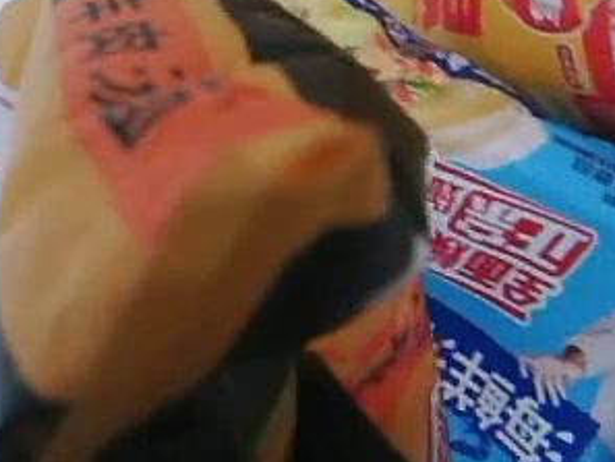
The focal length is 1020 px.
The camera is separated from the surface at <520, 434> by 0.245 metres.
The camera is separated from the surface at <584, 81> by 0.230 metres.
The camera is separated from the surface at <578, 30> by 0.225 metres.
